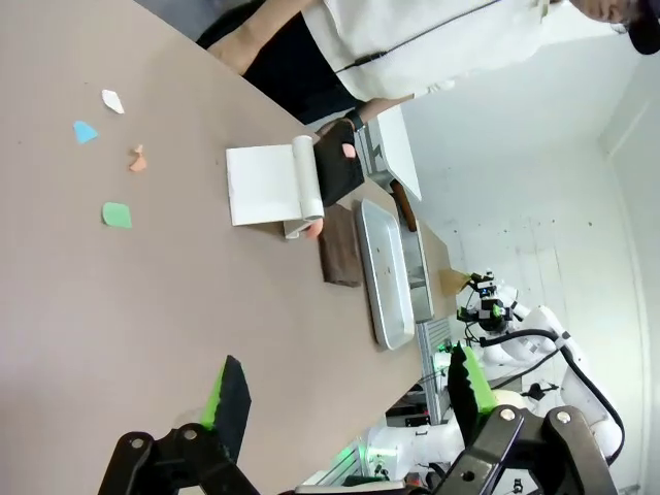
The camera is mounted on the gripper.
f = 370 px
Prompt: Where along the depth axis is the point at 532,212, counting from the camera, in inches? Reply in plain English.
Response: Looking through the camera, the point at 532,212 is about 150 in away.

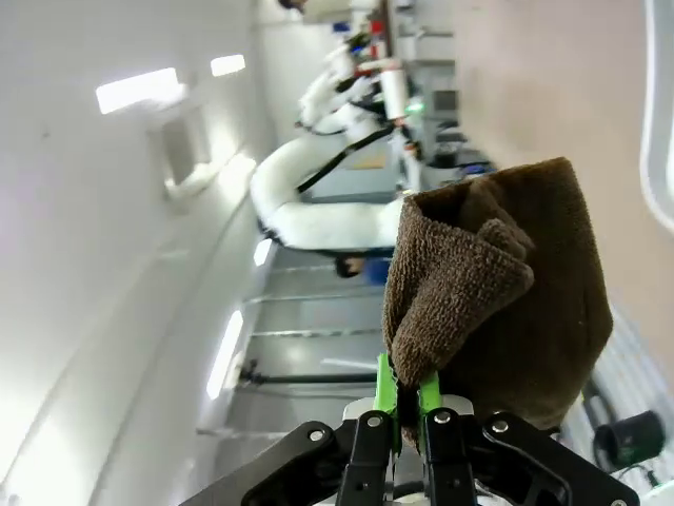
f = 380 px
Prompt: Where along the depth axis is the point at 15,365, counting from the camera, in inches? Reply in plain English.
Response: Looking through the camera, the point at 15,365 is about 49 in away.

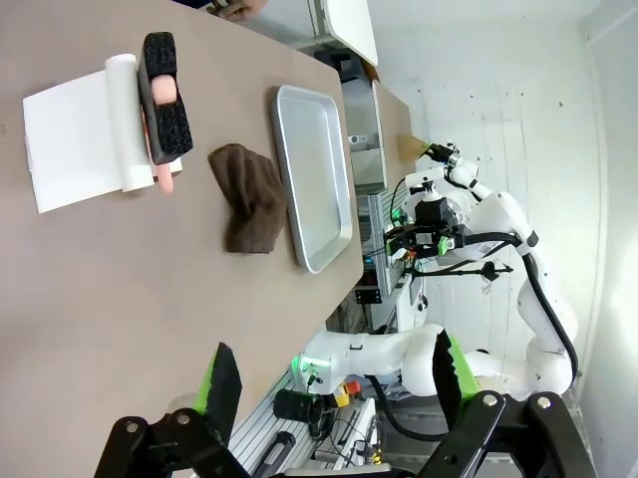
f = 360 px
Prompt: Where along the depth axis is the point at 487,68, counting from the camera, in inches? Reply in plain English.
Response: Looking through the camera, the point at 487,68 is about 129 in away.

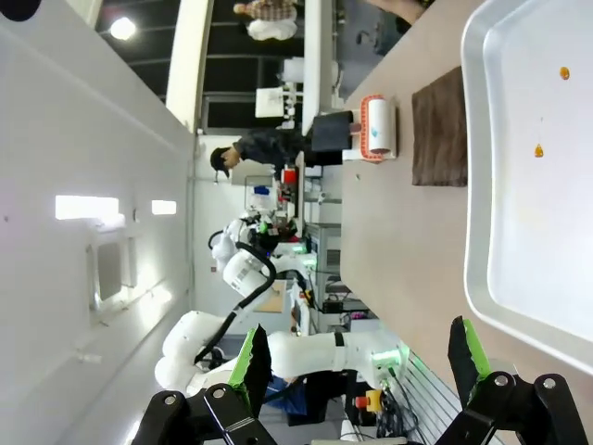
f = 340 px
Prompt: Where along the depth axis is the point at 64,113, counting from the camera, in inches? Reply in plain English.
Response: Looking through the camera, the point at 64,113 is about 84 in away.

